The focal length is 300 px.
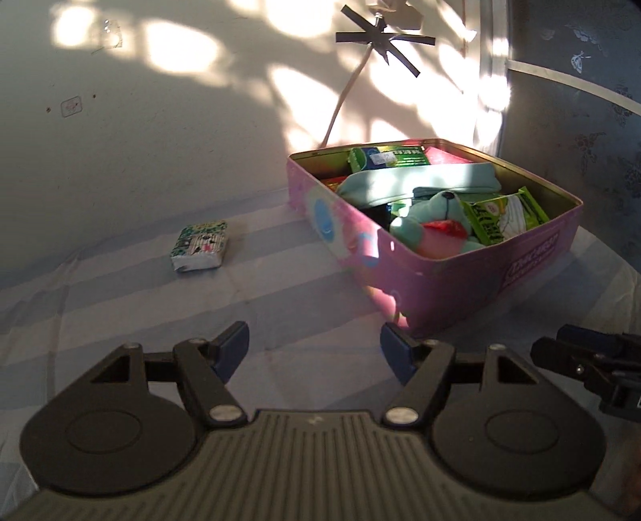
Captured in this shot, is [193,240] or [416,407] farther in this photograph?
[193,240]

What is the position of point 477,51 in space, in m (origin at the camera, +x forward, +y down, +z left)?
(0.465, -0.454, -0.360)

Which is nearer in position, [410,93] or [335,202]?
[335,202]

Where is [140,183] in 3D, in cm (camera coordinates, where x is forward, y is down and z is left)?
(38.7, -11.3, 26.1)

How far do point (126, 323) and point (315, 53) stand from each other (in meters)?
0.454

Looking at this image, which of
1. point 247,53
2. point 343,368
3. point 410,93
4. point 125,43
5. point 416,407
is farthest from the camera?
point 410,93

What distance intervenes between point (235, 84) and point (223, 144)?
0.096 meters

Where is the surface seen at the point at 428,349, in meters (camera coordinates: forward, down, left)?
(0.102, 0.033, -0.042)

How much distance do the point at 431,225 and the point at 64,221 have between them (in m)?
0.504

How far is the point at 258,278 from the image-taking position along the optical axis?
0.289m

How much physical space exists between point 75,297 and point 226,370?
0.978ft

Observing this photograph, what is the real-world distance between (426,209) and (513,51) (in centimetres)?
55.5

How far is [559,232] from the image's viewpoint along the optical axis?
23.9 centimetres

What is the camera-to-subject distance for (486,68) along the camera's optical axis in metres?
0.487

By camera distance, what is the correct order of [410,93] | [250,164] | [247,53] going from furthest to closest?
[410,93] → [250,164] → [247,53]

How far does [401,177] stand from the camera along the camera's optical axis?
30.9cm

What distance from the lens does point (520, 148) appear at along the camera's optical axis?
52.5 cm

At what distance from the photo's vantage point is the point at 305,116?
450 mm

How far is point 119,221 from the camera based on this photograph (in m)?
0.396

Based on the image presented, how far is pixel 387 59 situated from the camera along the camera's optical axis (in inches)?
17.49

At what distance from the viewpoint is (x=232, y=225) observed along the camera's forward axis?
0.386m

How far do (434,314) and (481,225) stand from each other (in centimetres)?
12.4

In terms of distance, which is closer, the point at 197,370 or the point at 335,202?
the point at 197,370
